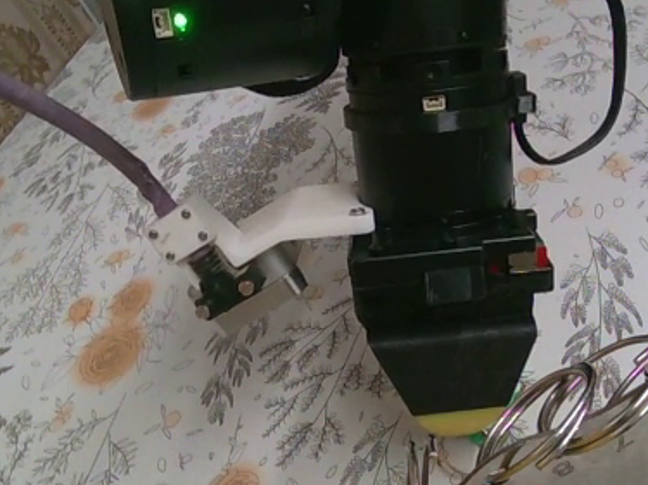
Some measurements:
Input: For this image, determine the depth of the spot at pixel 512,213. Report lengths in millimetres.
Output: 229
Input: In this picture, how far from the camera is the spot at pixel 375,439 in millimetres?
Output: 299
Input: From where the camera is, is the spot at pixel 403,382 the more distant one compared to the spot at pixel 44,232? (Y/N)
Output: N.
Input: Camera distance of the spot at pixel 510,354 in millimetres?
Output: 229
